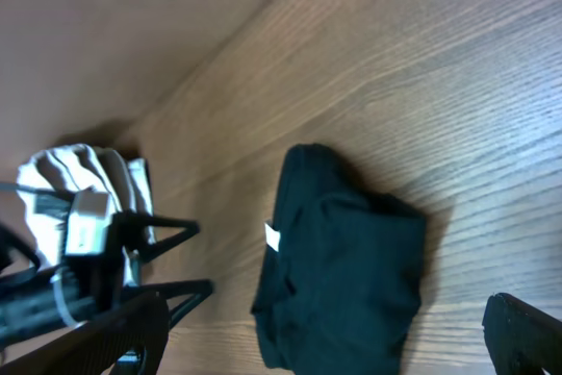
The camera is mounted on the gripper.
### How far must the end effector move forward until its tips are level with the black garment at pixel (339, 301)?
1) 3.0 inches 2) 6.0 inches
2

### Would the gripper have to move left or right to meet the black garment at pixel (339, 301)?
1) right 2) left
1

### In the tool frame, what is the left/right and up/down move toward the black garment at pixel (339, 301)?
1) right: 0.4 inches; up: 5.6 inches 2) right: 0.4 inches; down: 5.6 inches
2

